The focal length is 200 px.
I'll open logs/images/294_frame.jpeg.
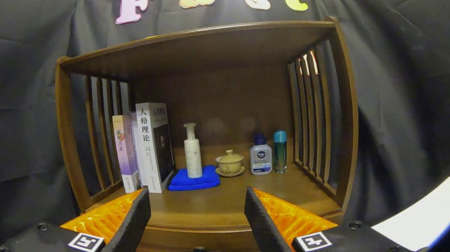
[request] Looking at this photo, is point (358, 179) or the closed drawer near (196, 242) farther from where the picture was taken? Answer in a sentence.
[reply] That would be point (358, 179).
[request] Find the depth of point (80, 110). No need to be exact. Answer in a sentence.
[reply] I'd say 809 millimetres.
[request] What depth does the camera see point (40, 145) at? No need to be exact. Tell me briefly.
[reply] 624 millimetres or so.
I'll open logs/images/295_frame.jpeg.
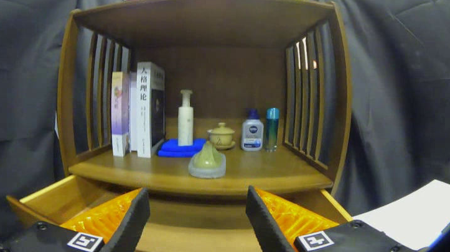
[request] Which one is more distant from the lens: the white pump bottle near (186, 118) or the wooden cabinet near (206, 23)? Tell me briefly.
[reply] The white pump bottle, by depth.
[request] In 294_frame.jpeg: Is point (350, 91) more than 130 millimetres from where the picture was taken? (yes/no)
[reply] yes
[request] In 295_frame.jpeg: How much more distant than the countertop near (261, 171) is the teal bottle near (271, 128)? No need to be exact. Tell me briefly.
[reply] Looks like 154 millimetres.
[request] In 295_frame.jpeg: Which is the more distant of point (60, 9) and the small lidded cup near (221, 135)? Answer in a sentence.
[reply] Point (60, 9) is the farther one.
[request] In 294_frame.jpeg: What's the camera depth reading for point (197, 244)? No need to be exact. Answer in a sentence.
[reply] I'd estimate 304 millimetres.
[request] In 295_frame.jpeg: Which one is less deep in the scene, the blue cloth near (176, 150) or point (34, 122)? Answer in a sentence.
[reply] The blue cloth near (176, 150) is the nearer one.
